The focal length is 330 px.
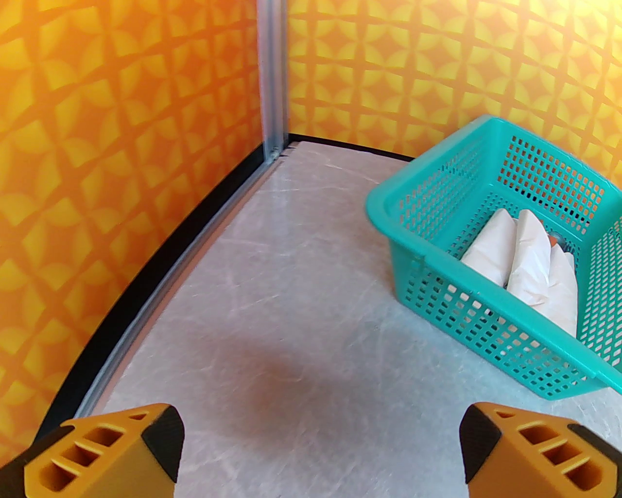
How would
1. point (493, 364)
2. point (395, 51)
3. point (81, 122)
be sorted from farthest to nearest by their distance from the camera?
point (395, 51) → point (493, 364) → point (81, 122)

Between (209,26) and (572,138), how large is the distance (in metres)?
0.54

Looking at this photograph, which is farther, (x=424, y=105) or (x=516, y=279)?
(x=424, y=105)

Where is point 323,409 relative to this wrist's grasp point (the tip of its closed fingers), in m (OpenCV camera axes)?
(0.013, 0.066, 0.133)

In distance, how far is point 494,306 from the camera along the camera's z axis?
0.545 ft

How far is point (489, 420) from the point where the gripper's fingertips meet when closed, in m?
0.06

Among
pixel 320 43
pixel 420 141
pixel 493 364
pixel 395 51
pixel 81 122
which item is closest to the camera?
pixel 81 122

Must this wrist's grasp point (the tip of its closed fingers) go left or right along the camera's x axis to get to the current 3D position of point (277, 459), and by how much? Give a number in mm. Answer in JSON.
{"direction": "left", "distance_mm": 19}

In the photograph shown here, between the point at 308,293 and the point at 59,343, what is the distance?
25.2 cm

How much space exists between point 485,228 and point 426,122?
8.15 inches

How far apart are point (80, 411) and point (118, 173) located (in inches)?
9.11

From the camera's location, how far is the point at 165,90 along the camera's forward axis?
0.918 ft

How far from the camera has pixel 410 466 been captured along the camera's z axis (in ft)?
0.63

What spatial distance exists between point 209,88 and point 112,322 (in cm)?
29.4

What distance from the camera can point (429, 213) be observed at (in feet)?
0.99

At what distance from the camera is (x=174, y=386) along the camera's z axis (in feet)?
0.76

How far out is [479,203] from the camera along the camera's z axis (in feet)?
1.30

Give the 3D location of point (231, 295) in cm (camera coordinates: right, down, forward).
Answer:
(-7.5, 3.4, 29.7)

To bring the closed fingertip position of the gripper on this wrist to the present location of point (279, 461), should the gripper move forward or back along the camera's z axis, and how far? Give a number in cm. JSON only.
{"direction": "forward", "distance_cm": 10.4}

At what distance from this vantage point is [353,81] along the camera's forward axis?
439mm

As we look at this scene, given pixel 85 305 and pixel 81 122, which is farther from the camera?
pixel 85 305

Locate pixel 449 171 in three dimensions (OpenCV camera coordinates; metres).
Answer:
(0.143, -0.092, 0.310)

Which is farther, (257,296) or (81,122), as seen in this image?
(257,296)

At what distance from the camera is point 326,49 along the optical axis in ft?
1.36

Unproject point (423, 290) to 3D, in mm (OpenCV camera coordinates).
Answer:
(87, 24, 247)

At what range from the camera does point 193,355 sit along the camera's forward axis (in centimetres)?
25.3

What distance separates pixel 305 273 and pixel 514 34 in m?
0.43
